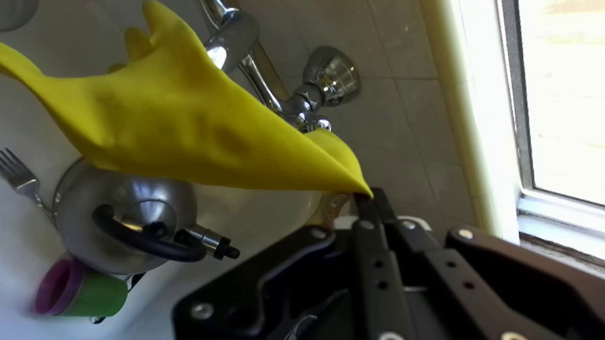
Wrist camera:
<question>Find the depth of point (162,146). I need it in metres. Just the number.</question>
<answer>0.160</answer>
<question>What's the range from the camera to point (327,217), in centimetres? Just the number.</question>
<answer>60.1</answer>
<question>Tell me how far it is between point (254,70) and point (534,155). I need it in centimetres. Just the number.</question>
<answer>47.6</answer>
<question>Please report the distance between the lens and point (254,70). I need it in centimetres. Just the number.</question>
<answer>32.1</answer>
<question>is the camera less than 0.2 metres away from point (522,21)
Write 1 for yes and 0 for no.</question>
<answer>0</answer>
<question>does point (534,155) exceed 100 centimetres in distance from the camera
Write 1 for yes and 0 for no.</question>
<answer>0</answer>
